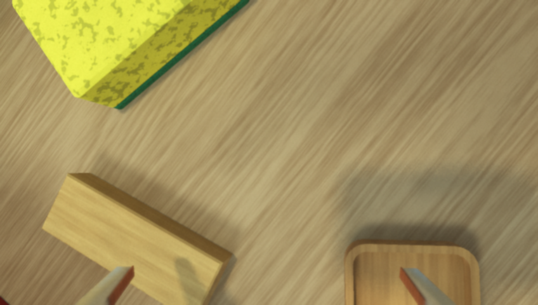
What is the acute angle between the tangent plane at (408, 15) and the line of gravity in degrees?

90

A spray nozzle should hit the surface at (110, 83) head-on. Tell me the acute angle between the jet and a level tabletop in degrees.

0

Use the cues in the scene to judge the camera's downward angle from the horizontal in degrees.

80

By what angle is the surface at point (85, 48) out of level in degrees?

0

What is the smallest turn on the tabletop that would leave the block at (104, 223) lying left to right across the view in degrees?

27

